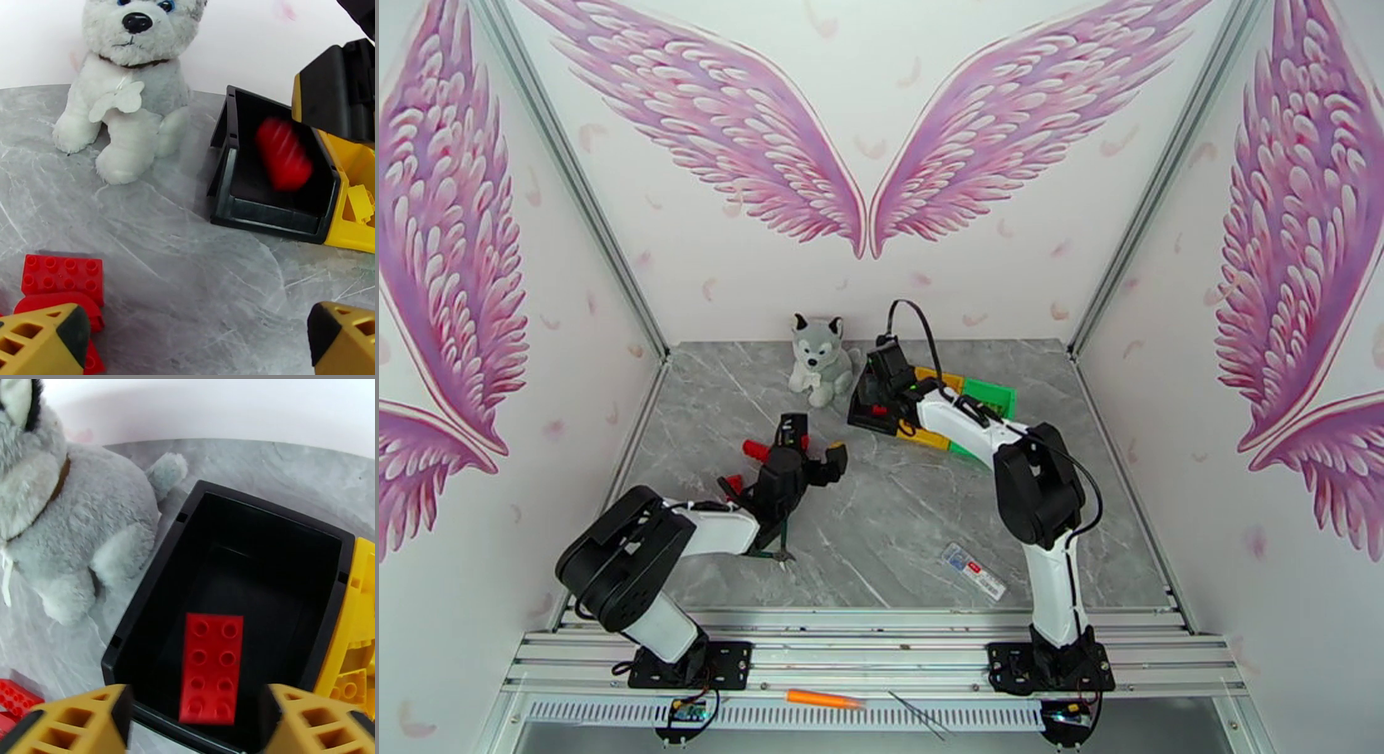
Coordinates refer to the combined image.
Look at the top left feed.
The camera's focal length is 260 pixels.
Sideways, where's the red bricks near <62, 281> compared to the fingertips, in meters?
Left 0.100 m
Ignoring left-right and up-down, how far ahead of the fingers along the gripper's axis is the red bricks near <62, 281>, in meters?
Approximately 0.053 m
